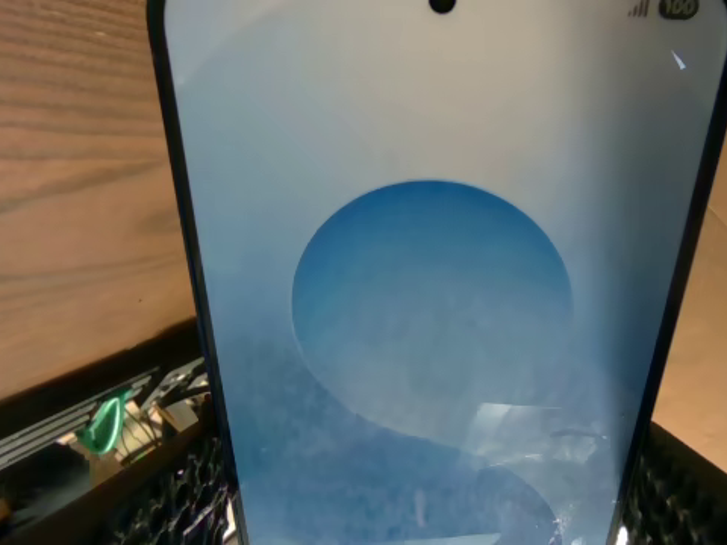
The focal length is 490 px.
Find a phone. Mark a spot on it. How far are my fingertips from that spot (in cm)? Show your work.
Where the fingertips would meet: at (427, 446), depth ≈ 9.5 cm
Phone: at (444, 348), depth ≈ 7.7 cm
Ahead = object depth - fingertip depth = 7.7 - 9.5 = -1.8 cm
Right of the fingertips ≈ 0.3 cm
Down from the fingertips ≈ -2.2 cm
Straight-line distance = √(ahead² + right² + down²) = √((-1.8)² + 0.3² + (-2.2)²) = 2.9 cm
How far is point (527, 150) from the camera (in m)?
0.066
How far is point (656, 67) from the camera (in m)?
0.061
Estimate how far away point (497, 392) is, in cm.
8.0
